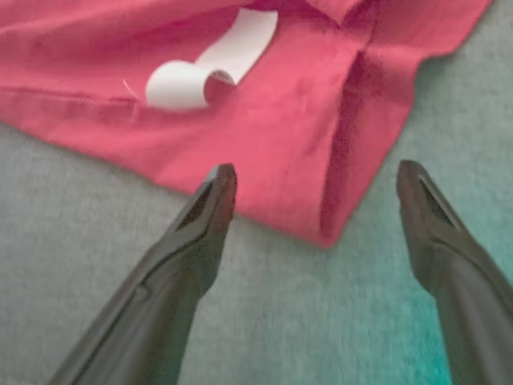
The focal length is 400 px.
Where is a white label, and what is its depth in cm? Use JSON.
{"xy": [213, 62], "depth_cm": 15.3}
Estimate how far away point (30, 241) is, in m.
0.141
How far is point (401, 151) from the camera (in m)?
0.123
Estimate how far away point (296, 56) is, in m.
0.142
